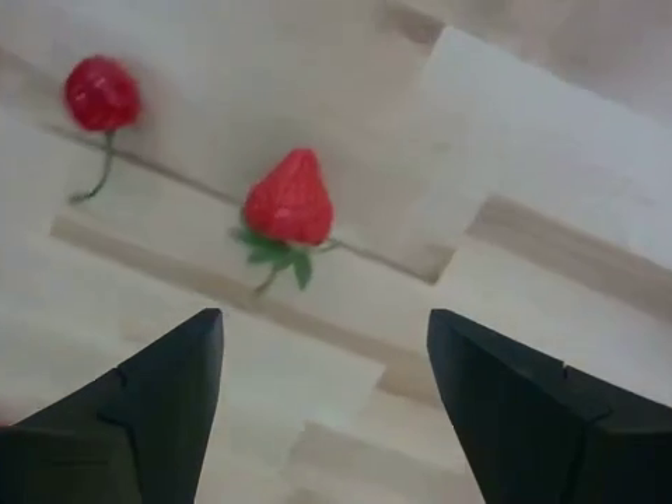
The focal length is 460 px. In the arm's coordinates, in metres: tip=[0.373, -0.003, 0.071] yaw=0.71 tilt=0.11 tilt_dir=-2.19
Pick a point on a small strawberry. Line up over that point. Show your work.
Small strawberry: at (290, 199)
Going straight down, the gripper lands at: (343, 226)
Offset right in the picture ~ -0.018 m
Offset up in the picture ~ 0.017 m
Picture right, in the arm's axes = (cos(yaw), sin(yaw)) = (cos(0.71), sin(0.71)) = (0.758, 0.652)
Picture up, in the arm's axes = (-sin(yaw), cos(yaw)) = (-0.652, 0.758)
Move = offset right * picture right + offset up * picture up = -0.018 * (0.758, 0.652) + 0.017 * (-0.652, 0.758) = (-0.025, 0.001) m
New position = tip + move = (0.373, -0.003) + (-0.025, 0.001) = (0.348, -0.002) m
Distance to move = sqrt((-0.025)**2 + 0.001**2) = 0.025 m
Lined up before moving (within 0.02 m)? 0.025 >= 0.02, so no
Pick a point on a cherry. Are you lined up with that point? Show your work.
Cherry: at (101, 95)
Going straight down, the gripper lands at: (343, 226)
Offset right in the picture ~ -0.080 m
Offset up in the picture ~ 0.049 m
Picture right, in the arm's axes = (cos(yaw), sin(yaw)) = (cos(0.71), sin(0.71)) = (0.758, 0.652)
Picture up, in the arm's axes = (-sin(yaw), cos(yaw)) = (-0.652, 0.758)
Move = offset right * picture right + offset up * picture up = -0.080 * (0.758, 0.652) + 0.049 * (-0.652, 0.758) = (-0.093, -0.015) m
New position = tip + move = (0.373, -0.003) + (-0.093, -0.015) = (0.280, -0.018) m
Distance to move = sqrt((-0.093)**2 + (-0.015)**2) = 0.094 m
Lined up (within 0.02 m)? 0.094 >= 0.02, so no
